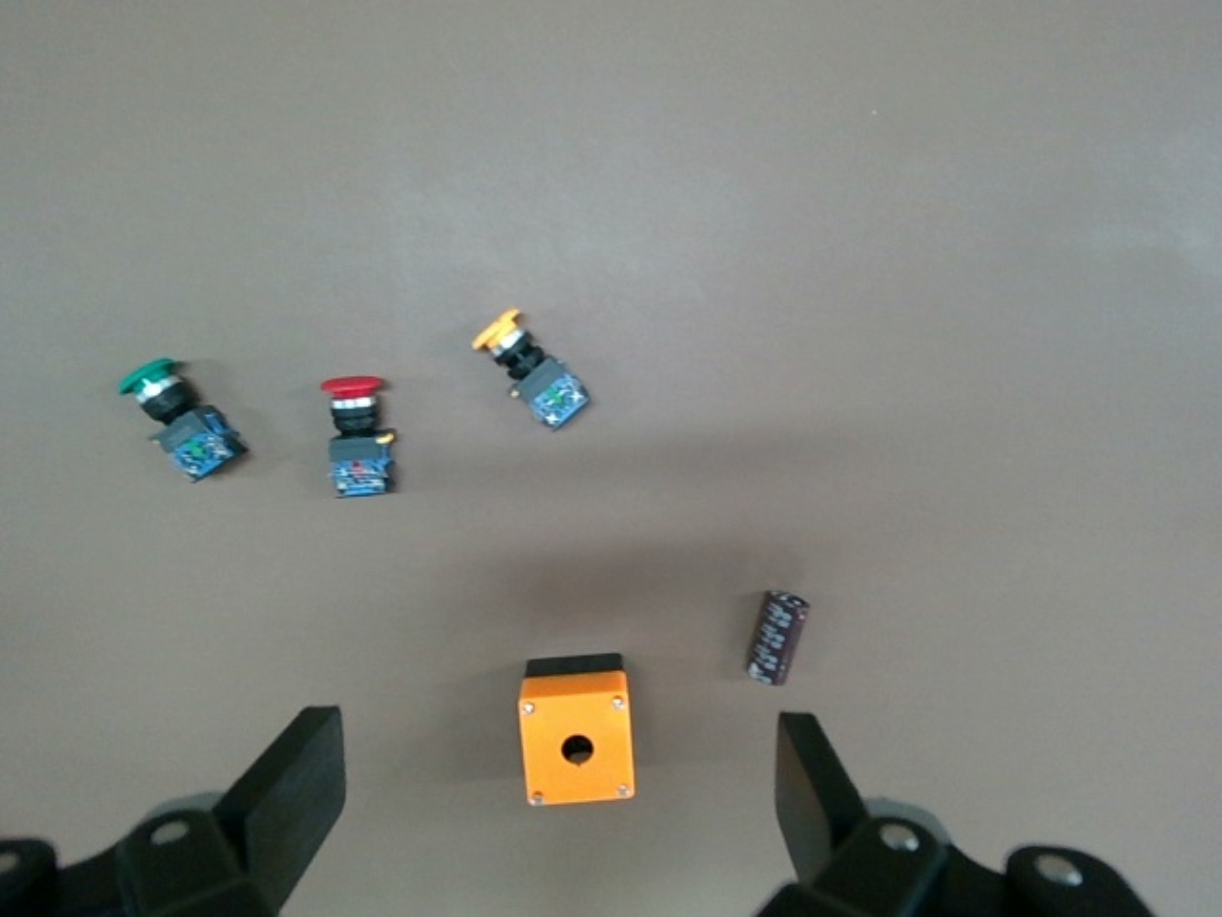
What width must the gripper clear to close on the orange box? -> 2.8 inches, roughly.
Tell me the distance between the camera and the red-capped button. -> Its depth is about 18.8 inches.
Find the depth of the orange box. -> Estimated at 19.2 inches.
